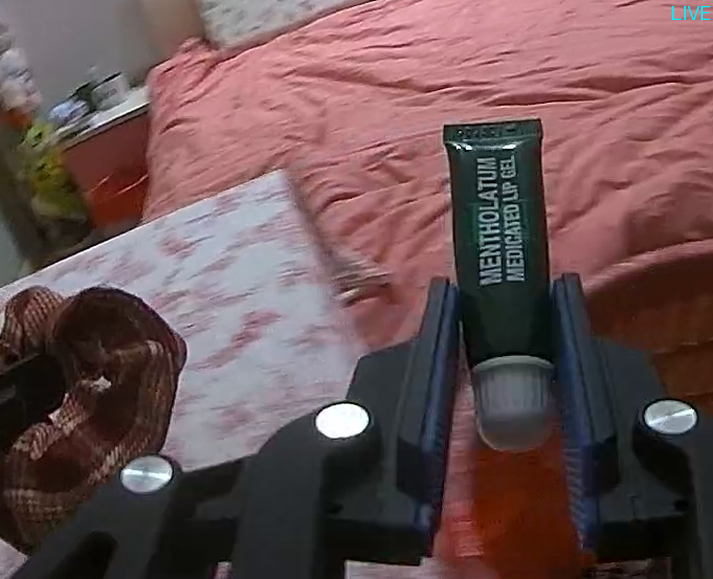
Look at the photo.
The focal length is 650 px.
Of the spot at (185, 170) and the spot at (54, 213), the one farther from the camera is the spot at (54, 213).
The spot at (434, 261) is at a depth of 0.84 metres.
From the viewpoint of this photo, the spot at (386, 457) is 0.08 metres away.
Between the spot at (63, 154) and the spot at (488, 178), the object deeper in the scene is the spot at (63, 154).
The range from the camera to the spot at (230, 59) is 2.05 metres.
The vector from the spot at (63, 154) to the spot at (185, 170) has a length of 1.01 metres.
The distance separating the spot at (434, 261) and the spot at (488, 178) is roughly 0.71 metres.
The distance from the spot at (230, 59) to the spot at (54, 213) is 1.00 metres.
